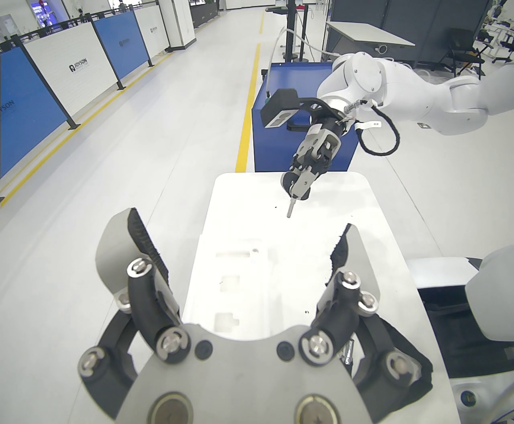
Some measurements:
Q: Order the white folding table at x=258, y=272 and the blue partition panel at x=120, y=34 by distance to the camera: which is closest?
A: That's the white folding table.
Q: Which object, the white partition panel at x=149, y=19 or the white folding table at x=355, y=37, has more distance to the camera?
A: The white partition panel is the farther one.
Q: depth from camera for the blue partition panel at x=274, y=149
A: About 793 millimetres from the camera.
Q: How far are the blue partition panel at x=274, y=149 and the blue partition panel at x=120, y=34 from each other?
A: Just about 4694 millimetres.
